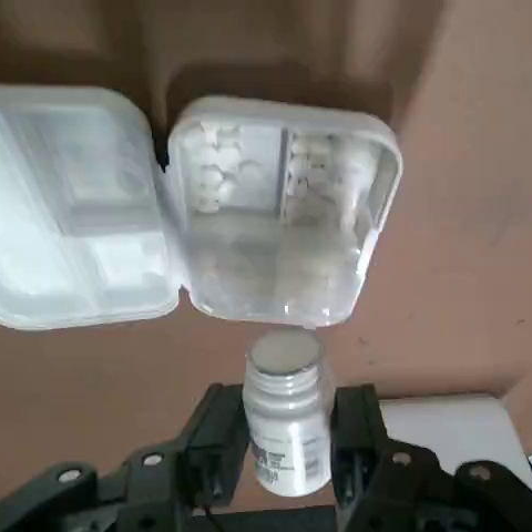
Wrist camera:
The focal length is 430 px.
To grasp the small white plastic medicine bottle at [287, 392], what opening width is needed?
Approx. 2.5 cm.
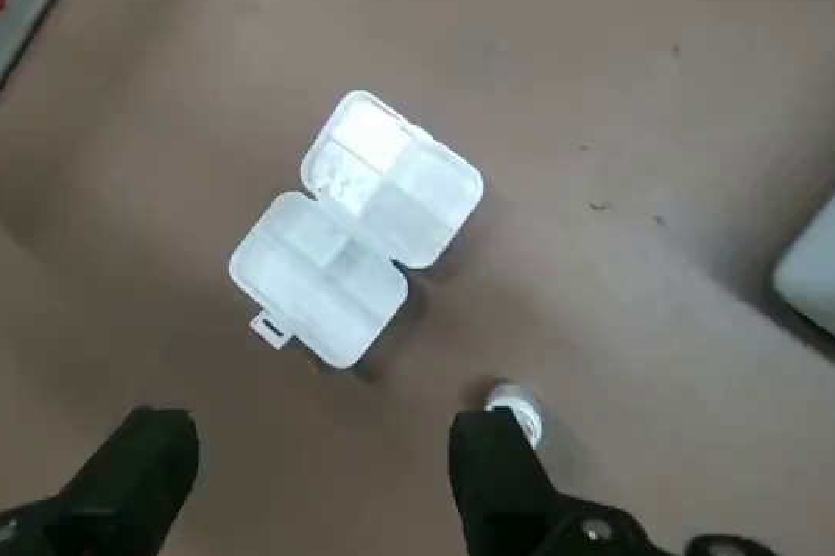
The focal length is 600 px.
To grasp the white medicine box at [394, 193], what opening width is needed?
Approx. 9.8 cm.
